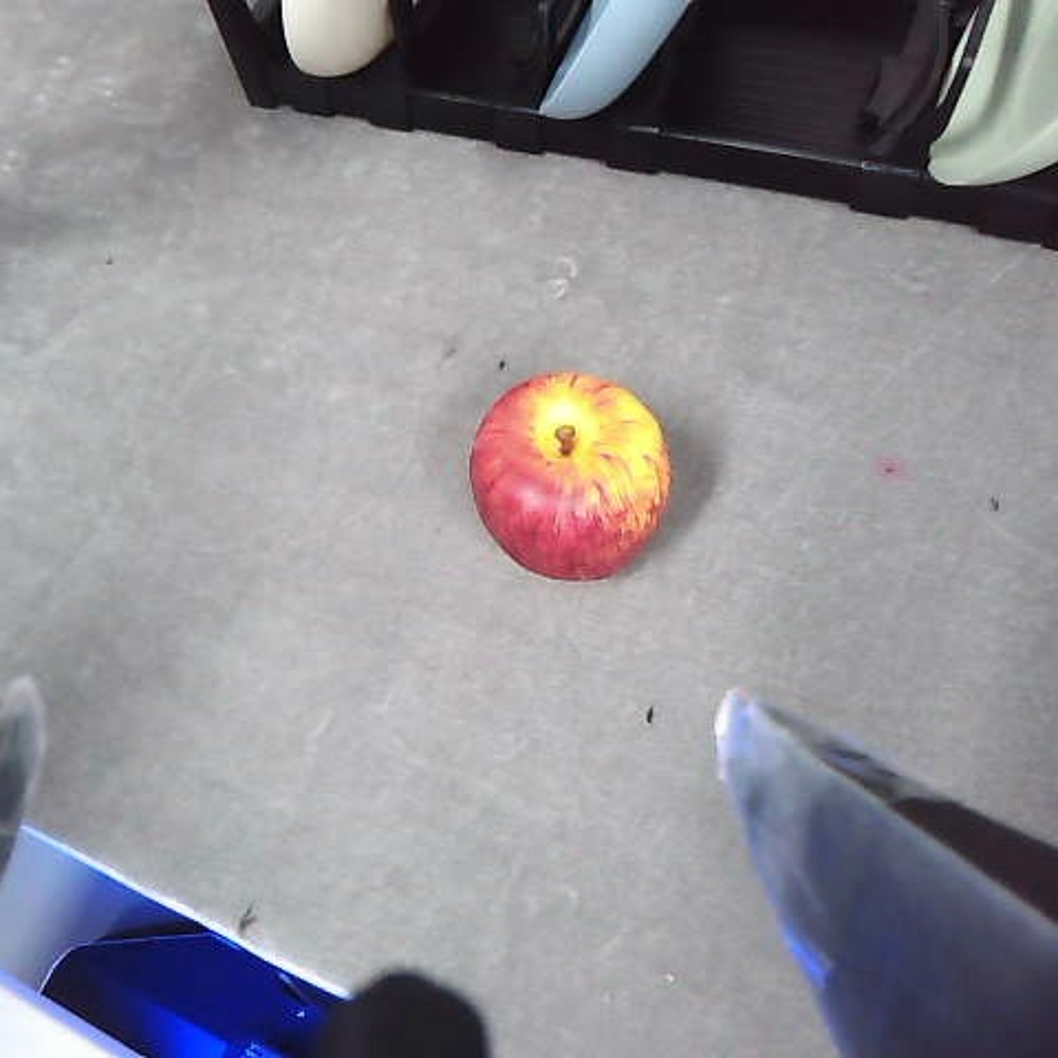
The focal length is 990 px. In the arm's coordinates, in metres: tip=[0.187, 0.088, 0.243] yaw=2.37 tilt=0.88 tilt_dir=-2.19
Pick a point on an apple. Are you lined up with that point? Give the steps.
Apple: pixel (569, 472)
Where the gripper would land, going straight down: (498, 931)
Gap right in the image ≈ 0.034 m
Gap up in the image ≈ 0.137 m
Image right, in the arm's axes = (cos(yaw), sin(yaw)) = (cos(2.37), sin(2.37)) = (-0.717, 0.697)
Image up, in the arm's axes = (-sin(yaw), cos(yaw)) = (-0.697, -0.717)
Move = gap right × image right + gap up × image up = 0.034 × (-0.717, 0.697) + 0.137 × (-0.697, -0.717) = (-0.120, -0.075) m
New position = tip + move = (0.187, 0.088) + (-0.120, -0.075) = (0.067, 0.013) m
Length of the move = √((-0.120)² + (-0.075)²) = 0.142 m
Lined up (within 0.02 m)? 0.142 ≥ 0.02, so no
